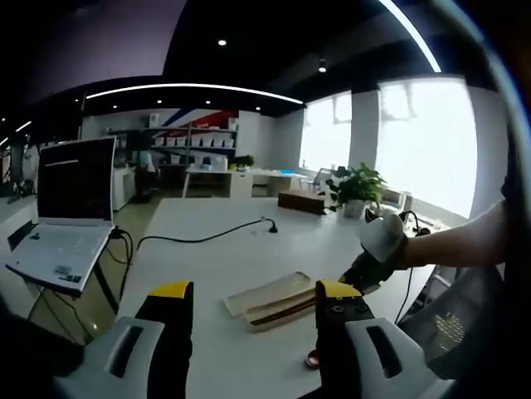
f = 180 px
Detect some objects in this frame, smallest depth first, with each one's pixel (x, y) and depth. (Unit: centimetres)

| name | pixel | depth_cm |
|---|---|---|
| green potted plant | [351, 189] | 100.0 |
| brown wooden box | [302, 200] | 109.1 |
| green potted plant | [242, 163] | 356.7 |
| white storage bin | [171, 141] | 484.8 |
| white storage bin | [175, 159] | 499.3 |
| white storage bin | [207, 142] | 532.3 |

